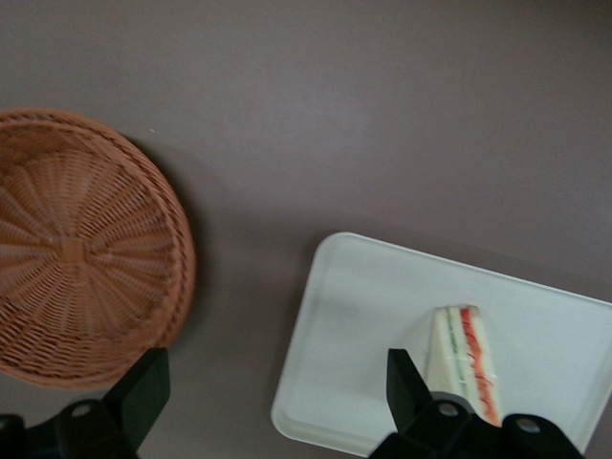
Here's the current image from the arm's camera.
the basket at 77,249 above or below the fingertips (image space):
Above.
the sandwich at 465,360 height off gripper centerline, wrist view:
Down by 11.9 centimeters.
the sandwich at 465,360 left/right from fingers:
Right by 18.1 centimeters.
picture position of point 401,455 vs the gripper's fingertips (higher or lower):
Lower.
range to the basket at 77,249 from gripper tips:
35.4 centimeters.
